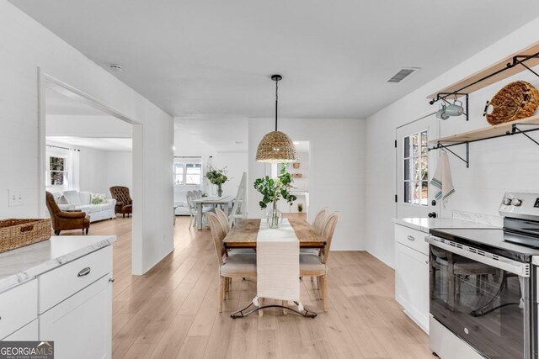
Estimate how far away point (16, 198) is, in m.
1.917
